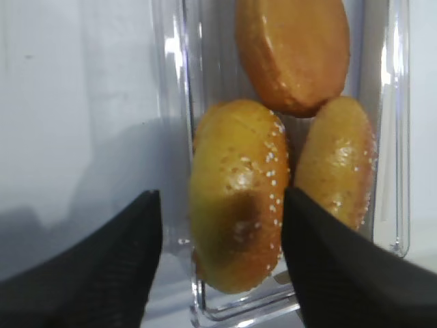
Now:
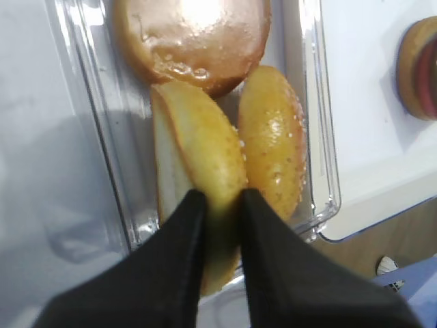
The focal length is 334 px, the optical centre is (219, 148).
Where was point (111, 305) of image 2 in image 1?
on the gripper
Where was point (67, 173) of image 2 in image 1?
[140, 169]
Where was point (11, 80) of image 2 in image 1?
[112, 75]
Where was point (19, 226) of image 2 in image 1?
[89, 209]
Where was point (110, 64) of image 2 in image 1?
[197, 76]
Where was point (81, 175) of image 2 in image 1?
[152, 172]
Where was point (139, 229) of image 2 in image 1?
hidden
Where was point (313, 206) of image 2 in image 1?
hidden
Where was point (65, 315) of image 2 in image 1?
on the gripper
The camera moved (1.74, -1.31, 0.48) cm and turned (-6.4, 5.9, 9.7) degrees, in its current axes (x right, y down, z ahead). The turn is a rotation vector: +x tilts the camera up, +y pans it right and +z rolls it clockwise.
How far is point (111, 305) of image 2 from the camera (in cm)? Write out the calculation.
Same point in image 1: it moves with the camera, so can't triangulate
Estimated depth ≈ 5.2 cm
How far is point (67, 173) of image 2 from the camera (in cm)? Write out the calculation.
Same point in image 1: (140, 169)
Lens distortion: small
Without the rotation = (140, 169) rotated by (6.4, -5.9, -9.7) degrees = (105, 148)
Parallax in x = 105 - 67 = 38 px
Pixels from centre = 105 - 219 = -114 px
Depth = (focal length × move right - pixels from centre × move ahead) / parallax = (334 × 1.74 - (-114) × 0.48) / 38 = (581.16 - (-54.72)) / 38 = 635.88 / 38 = 16.7 cm
